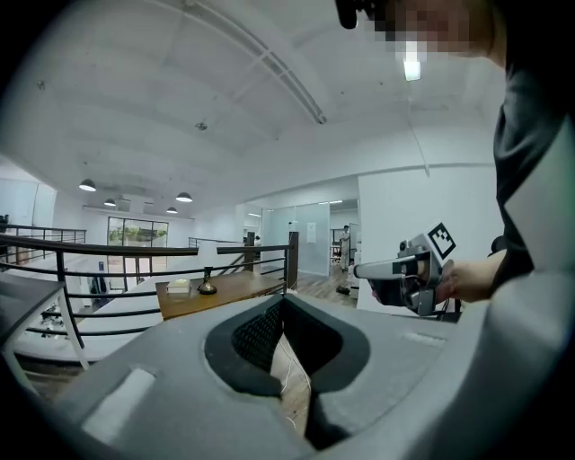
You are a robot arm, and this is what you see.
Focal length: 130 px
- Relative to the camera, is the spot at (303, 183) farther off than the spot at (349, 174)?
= yes
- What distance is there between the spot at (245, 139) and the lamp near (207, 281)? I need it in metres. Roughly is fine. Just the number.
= 3.4
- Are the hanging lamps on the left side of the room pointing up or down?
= The hanging lamps are pointing down.
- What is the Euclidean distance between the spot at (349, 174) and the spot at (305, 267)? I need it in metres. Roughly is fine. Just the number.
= 3.3
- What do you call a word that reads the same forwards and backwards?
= A palindrome
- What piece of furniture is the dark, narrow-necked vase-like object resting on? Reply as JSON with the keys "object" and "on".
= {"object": "dark vase-like object", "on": "brown wooden table"}
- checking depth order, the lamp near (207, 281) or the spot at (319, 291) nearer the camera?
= lamp near (207, 281)
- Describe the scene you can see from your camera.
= You are in a bright indoor space with white walls, a high white ceiling and dark metal railings. A grey gripper with black pads fills the lower part of the view, and a brown wooden table stands beyond it. On the right, a person in dark clothing holds a handheld device with a black-and-white square marker on it.
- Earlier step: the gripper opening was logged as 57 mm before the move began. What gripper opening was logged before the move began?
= 57 mm
